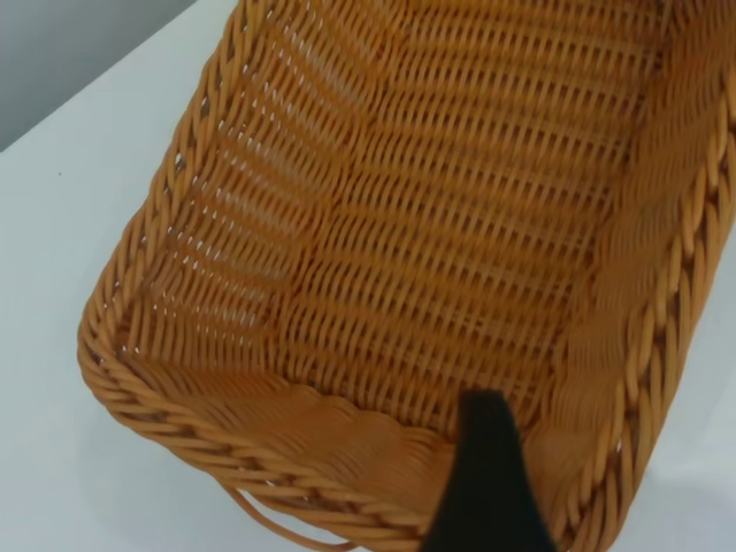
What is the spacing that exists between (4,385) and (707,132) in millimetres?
358

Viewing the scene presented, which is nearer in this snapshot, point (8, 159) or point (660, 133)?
point (660, 133)

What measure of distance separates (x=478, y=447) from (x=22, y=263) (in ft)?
1.221

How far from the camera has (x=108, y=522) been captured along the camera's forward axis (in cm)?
34.1

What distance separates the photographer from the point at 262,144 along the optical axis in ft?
1.044

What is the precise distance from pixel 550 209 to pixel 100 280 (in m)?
0.192

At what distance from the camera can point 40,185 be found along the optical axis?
0.420 m

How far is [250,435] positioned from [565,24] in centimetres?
24.1

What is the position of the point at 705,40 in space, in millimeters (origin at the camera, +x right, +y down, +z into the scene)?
(131, -97, 284)

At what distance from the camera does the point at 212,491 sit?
33.1cm

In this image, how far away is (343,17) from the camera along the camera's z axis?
33.9 cm

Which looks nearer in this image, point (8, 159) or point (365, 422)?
point (365, 422)

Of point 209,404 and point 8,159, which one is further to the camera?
point 8,159

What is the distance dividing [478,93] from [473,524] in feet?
0.939

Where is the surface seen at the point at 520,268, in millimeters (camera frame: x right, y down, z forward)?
(64, -7, 312)

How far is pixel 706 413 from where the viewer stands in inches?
11.15

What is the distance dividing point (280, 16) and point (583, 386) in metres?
0.203

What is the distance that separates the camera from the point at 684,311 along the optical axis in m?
0.212

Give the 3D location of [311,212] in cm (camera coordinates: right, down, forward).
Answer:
(-3.2, -3.5, 34.5)

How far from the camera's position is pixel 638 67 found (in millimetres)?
322

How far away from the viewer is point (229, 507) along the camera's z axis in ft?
1.071
